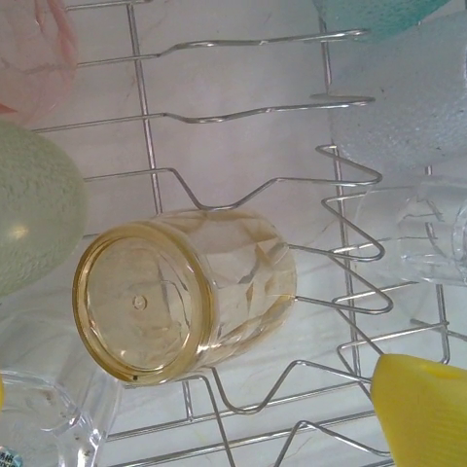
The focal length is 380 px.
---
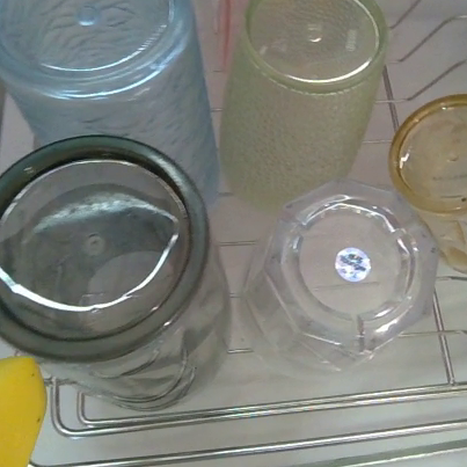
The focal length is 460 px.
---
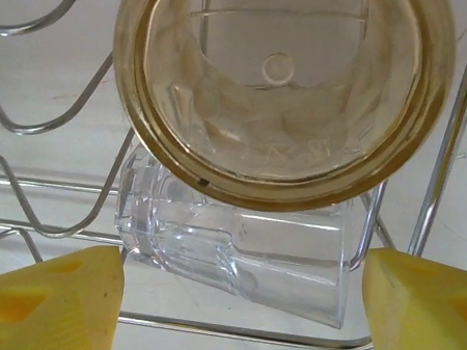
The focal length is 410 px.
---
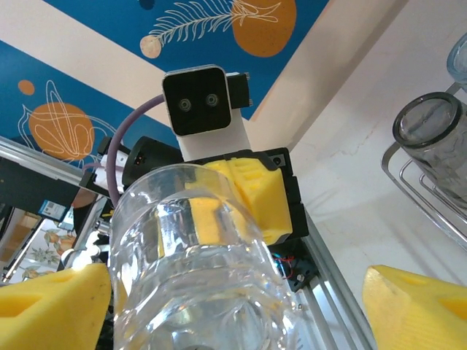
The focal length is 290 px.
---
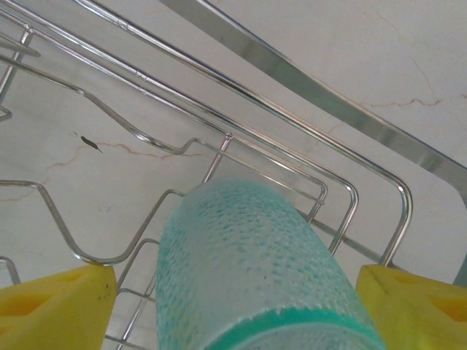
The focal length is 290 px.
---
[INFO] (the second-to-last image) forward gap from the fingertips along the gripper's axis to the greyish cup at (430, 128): 187 millimeters.
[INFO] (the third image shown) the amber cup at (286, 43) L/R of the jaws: Right.
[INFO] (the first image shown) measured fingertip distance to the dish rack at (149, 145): 166 millimeters.
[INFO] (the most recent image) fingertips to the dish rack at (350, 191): 125 millimeters.
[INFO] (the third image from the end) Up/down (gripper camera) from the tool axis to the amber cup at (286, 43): Up.
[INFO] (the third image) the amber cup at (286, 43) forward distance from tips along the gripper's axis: 97 millimeters.
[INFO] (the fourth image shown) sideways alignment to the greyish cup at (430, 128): 180 millimeters right.
